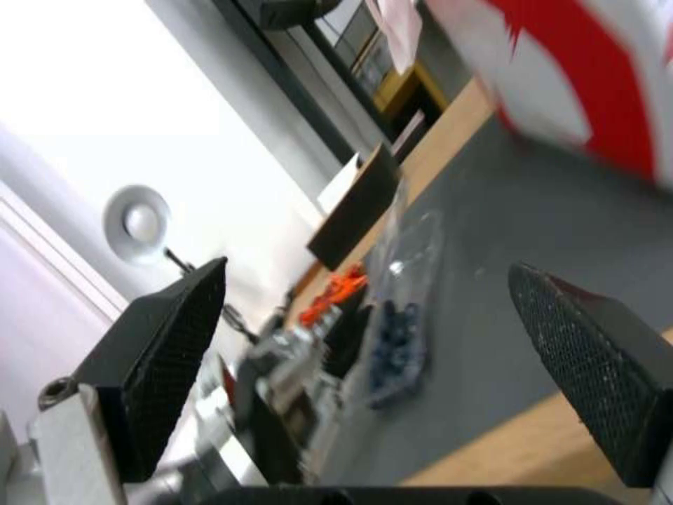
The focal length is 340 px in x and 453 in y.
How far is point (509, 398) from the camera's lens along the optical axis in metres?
0.227

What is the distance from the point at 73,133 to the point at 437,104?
6.096ft

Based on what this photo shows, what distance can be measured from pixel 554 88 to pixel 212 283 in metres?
0.244

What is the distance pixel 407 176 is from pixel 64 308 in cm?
96.3

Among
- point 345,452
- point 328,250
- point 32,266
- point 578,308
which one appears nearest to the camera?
point 578,308

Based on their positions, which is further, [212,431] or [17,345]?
[17,345]

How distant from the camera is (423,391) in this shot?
30.2 centimetres

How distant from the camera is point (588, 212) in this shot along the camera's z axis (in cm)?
25.3

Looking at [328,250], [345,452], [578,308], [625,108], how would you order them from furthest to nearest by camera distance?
1. [328,250]
2. [345,452]
3. [625,108]
4. [578,308]

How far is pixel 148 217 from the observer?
0.706m

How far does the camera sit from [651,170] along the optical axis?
203mm

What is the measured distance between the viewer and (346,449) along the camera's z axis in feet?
1.162

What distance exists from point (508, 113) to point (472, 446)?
24.9cm

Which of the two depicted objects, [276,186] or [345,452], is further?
[276,186]

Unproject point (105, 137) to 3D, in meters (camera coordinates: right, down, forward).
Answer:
(-0.648, -0.252, 0.938)

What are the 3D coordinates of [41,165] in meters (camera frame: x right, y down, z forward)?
(-0.883, -0.207, 1.004)

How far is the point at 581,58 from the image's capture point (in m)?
0.191

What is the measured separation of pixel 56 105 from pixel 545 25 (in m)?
1.173

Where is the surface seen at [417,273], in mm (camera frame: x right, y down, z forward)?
(100, 15, 433)

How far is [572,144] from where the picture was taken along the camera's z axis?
12.09 inches

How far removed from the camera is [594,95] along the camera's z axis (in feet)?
0.666

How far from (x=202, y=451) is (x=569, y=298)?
8.34 inches

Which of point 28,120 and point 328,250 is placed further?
point 28,120
